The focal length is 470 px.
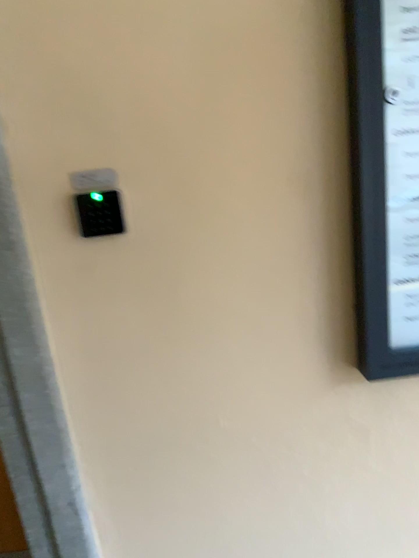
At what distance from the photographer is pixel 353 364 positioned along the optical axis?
1024mm

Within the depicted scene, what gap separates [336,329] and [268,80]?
527mm

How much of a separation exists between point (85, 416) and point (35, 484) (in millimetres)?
181

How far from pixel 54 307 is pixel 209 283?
32 centimetres

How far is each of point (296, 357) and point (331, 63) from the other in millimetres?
598

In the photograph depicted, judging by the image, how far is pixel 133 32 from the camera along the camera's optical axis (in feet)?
2.75

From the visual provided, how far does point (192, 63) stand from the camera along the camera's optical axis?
2.81 ft

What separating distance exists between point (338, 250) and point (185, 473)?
24.0 inches

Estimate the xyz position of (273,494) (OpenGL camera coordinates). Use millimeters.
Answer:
(152, -526, -1104)

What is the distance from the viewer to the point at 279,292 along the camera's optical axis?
0.98 m

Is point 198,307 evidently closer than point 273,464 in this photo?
Yes

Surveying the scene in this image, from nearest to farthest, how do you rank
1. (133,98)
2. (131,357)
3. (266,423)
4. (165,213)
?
(133,98), (165,213), (131,357), (266,423)

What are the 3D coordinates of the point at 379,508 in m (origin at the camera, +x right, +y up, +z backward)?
(0.41, -0.57, -1.13)

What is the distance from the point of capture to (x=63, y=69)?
0.84m

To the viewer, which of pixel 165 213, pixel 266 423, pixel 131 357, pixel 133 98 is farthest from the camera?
pixel 266 423

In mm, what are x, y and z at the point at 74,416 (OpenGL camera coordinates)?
(-292, -312, -1014)

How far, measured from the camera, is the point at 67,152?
2.87 feet

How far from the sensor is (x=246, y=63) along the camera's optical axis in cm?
86

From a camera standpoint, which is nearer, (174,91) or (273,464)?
(174,91)

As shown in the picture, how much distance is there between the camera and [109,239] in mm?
924

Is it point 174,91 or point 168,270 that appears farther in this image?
point 168,270

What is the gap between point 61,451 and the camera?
989 mm

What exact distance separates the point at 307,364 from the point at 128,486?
0.50m
